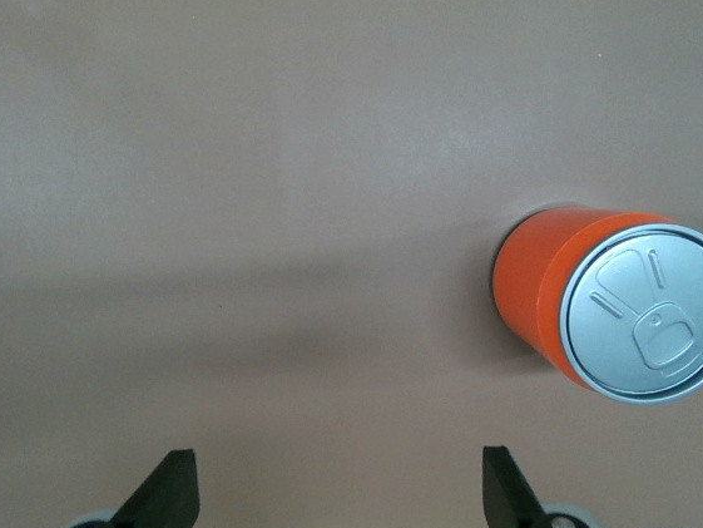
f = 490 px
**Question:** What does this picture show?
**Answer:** It shows an orange can with a silver top on a plain greyish-brown surface, with two black gripper fingers at the bottom edge.

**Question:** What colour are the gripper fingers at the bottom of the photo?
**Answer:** The gripper fingers are black.

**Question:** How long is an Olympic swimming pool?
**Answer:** 50 metres

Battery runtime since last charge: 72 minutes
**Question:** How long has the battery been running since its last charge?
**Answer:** 72 minutes

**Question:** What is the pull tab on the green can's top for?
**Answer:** The can is orange rather than green, and a pull tab like the one on its top is for opening it.

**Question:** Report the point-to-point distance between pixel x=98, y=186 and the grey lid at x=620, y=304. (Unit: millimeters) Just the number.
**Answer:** 606

